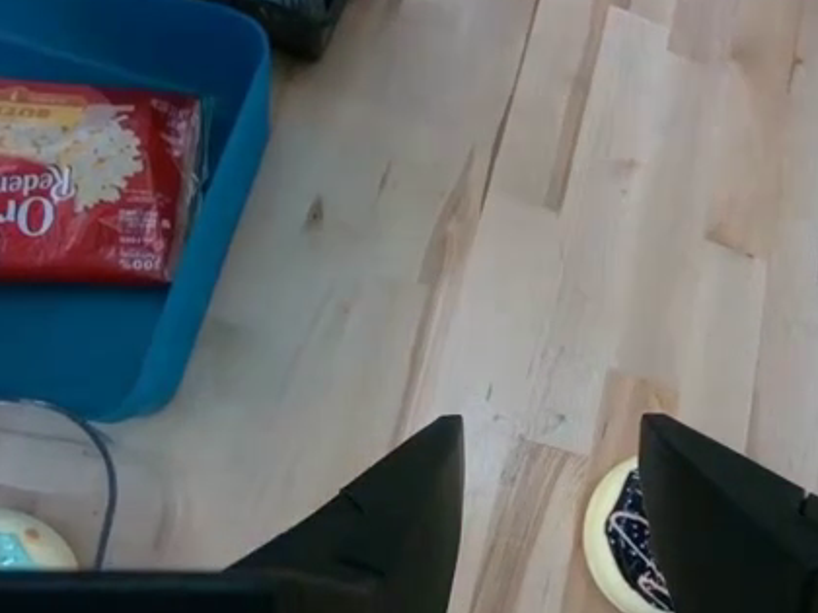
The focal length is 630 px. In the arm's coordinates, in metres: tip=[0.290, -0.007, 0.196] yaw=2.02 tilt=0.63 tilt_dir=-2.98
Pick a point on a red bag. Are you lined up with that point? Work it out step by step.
Red bag: at (34, 174)
Going straight down, the gripper lands at: (435, 473)
Gap right in the image ~ -0.186 m
Gap up in the image ~ 0.127 m
Image right, in the arm's axes = (cos(yaw), sin(yaw)) = (cos(2.02), sin(2.02)) = (-0.434, 0.901)
Image up, in the arm's axes = (-sin(yaw), cos(yaw)) = (-0.901, -0.434)
Move = gap right * image right + gap up * image up = -0.186 * (-0.434, 0.901) + 0.127 * (-0.901, -0.434) = (-0.034, -0.223) m
Goal = tip + move = (0.290, -0.007) + (-0.034, -0.223) = (0.256, -0.230) m
Length of the move = sqrt((-0.034)**2 + (-0.223)**2) = 0.226 m
Lined up (within 0.02 m)? 0.226 >= 0.02, so no
